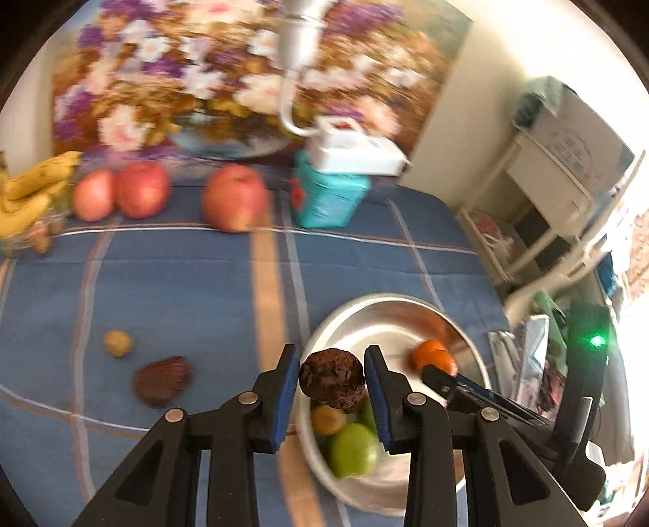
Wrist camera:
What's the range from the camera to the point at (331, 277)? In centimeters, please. about 27.5 centimeters
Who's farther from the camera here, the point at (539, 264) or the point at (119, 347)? the point at (539, 264)
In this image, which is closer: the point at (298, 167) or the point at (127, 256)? the point at (127, 256)
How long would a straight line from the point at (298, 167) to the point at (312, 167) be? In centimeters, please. about 3.1 centimeters
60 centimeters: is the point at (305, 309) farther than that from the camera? no
